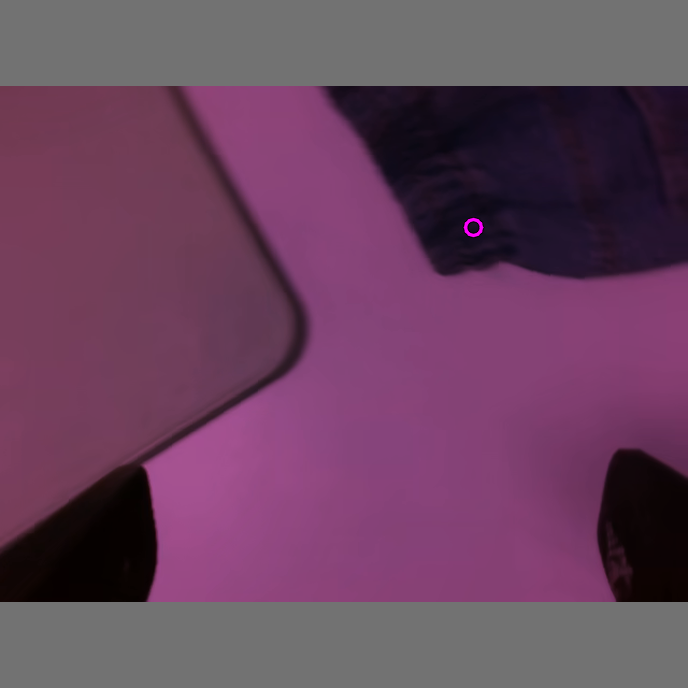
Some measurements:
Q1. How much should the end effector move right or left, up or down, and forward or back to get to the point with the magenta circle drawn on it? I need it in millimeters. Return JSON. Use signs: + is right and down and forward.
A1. {"right_mm": 78, "down_mm": -16, "forward_mm": 227}

